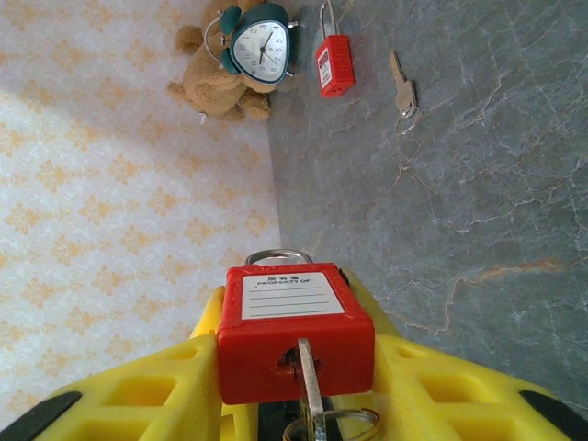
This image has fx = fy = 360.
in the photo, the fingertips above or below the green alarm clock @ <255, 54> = below
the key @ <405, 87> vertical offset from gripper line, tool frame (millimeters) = 44 up
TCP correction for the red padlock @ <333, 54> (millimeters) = 33 to the right, then 63 up
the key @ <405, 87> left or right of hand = right
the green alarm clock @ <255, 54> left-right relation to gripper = left
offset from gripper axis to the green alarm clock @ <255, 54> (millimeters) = 55 to the left, then 59 up
